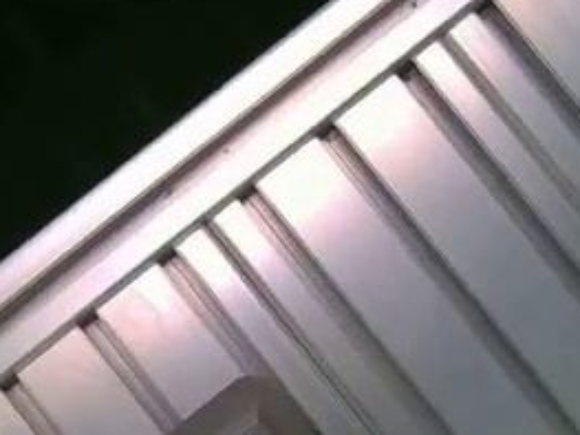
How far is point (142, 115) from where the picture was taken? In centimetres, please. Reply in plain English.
The image puts point (142, 115) at a depth of 115.5 centimetres.
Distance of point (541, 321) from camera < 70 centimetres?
yep
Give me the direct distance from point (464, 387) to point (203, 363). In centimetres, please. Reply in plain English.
From point (464, 387) to point (203, 363) it is 10.2 centimetres.
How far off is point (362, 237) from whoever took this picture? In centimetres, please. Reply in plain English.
Along the camera's viewing axis, point (362, 237) is 34.5 centimetres out.
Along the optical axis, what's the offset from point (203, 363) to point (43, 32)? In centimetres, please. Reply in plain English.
Compared with point (203, 363), point (43, 32) is farther from the lens by 83.4 centimetres.
